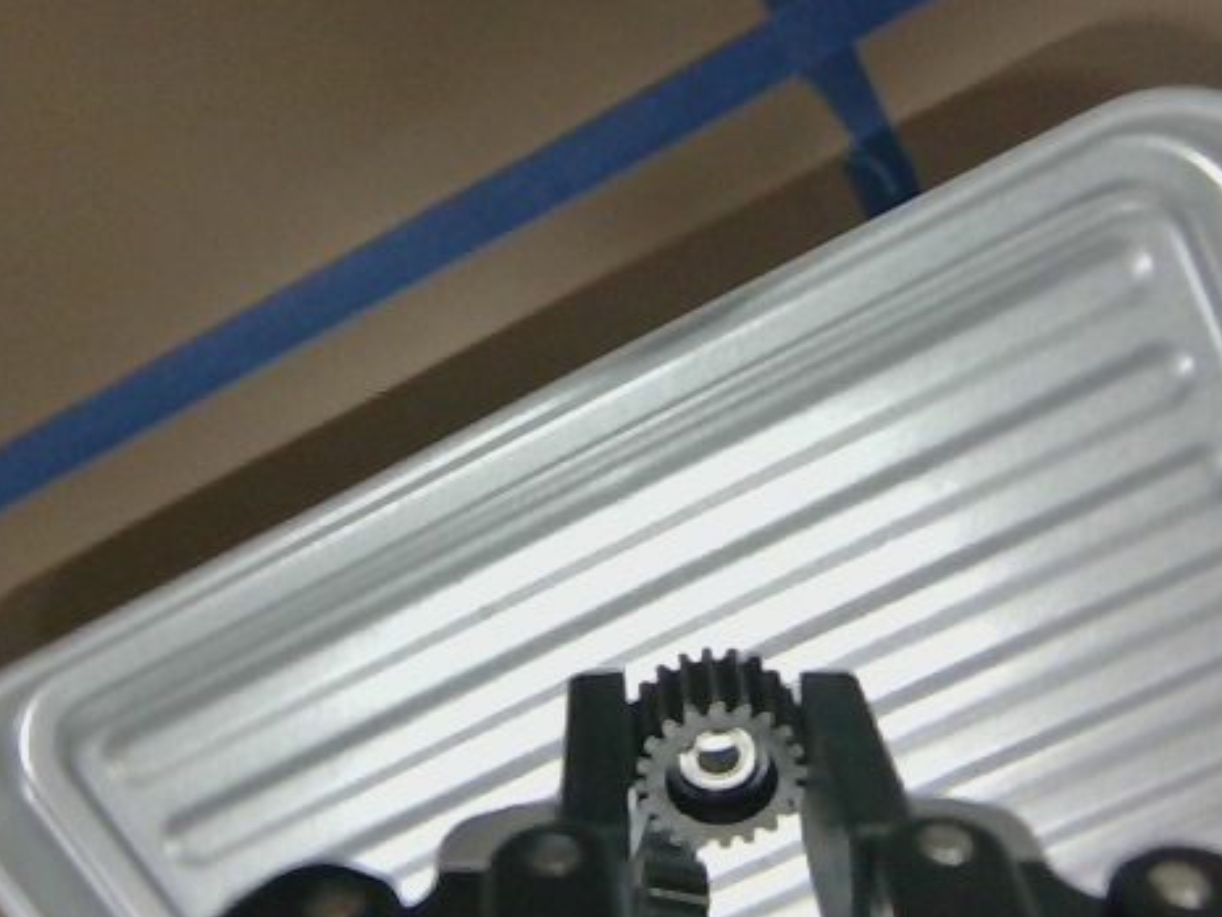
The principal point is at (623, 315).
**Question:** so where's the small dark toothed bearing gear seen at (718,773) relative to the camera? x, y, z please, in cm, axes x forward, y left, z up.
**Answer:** (14.3, -1.1, -5.3)

